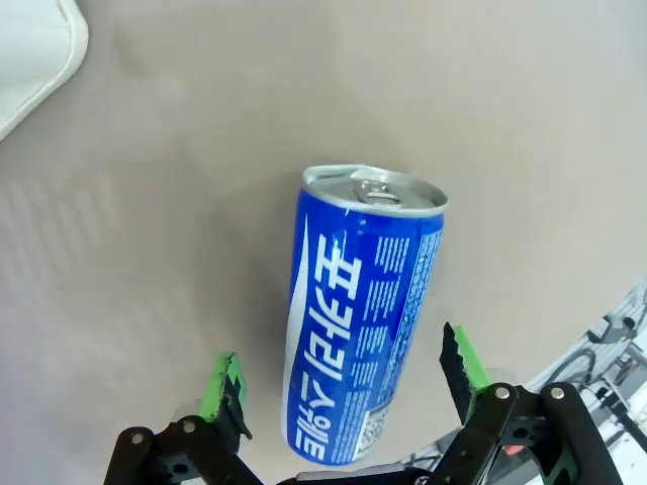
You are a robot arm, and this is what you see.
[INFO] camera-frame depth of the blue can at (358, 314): 12 centimeters
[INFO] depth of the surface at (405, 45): 13 centimeters
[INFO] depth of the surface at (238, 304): 17 centimeters
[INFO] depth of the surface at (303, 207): 12 centimeters
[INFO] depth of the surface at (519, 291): 21 centimeters
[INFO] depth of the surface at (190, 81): 12 centimeters
